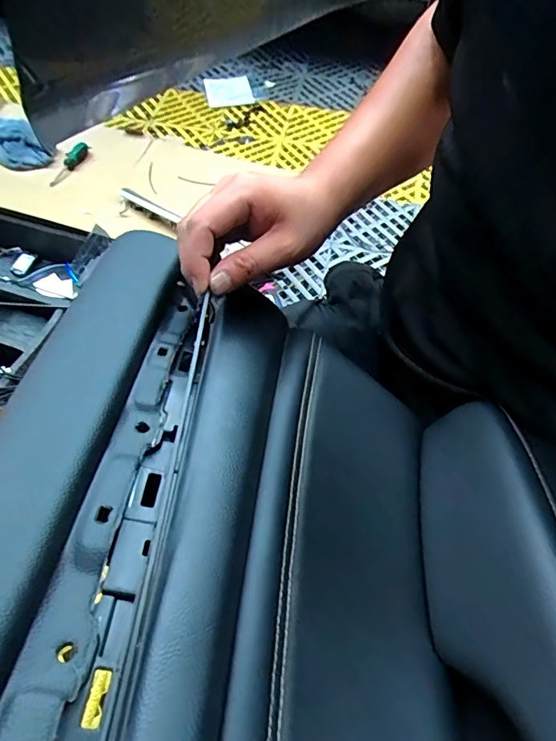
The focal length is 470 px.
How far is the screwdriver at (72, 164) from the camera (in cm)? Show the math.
Edges: (49, 184), (88, 145)
Real size across the line of sight ≈ 14.5 cm
Size in the image = sqrt((88 - 49)^2 + (184 - 145)^2) = 55 px
Distance from the camera = focal length * real size / size in the image = 470 * 14.5 / 55 = 123.9 cm
